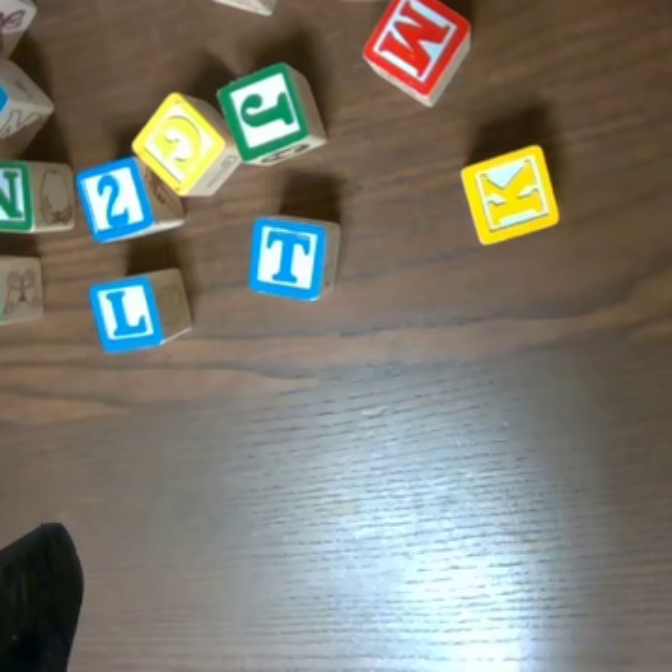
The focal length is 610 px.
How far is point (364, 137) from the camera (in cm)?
26.2
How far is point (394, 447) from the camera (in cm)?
29.1
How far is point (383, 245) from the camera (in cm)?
27.0
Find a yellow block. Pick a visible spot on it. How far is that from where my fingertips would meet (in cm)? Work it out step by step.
Where the fingertips would meet: pixel (362, 555), depth ≈ 9.5 cm
Yellow block: pixel (508, 183), depth ≈ 22.6 cm
Forward = object depth - fingertip depth = 22.6 - 9.5 = 13.1 cm
Right of the fingertips ≈ 5.4 cm
Down from the fingertips ≈ -9.1 cm
Total distance = sqrt(forward^2 + right^2 + down^2) = sqrt(13.1^2 + 5.4^2 + (-9.1)^2) = 16.8 cm
